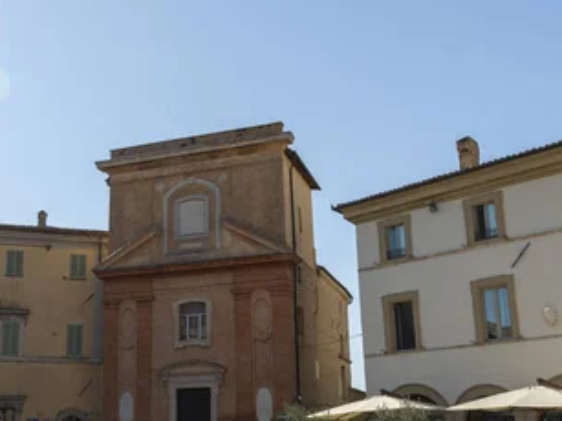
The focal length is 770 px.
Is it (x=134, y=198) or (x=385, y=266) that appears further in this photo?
(x=134, y=198)

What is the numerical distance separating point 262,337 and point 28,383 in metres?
10.1

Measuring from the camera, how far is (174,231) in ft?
101

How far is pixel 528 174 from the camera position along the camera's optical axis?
2314cm

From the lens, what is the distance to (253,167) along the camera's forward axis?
30734 mm

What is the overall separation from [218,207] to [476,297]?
37.2ft

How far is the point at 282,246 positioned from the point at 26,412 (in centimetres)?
1243

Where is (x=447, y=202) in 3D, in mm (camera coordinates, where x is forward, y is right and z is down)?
(24633, 5153, -240)

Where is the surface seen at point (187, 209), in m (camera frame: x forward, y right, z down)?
(30.99, -3.82, -0.03)

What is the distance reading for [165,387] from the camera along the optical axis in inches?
1127

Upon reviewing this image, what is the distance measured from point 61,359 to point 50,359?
0.45 metres

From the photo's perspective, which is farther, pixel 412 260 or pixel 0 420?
pixel 0 420

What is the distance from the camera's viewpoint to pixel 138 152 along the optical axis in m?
32.1

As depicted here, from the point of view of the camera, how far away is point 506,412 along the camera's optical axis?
2207 cm

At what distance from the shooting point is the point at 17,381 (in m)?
30.2

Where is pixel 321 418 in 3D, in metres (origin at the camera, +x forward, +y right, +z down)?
(20.69, 1.07, 5.61)

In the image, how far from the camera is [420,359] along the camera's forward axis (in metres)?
23.9

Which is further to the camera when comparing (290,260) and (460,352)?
(290,260)

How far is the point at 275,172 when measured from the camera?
30.4 meters

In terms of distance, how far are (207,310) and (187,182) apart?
5466 millimetres

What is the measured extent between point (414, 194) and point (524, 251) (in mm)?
3981
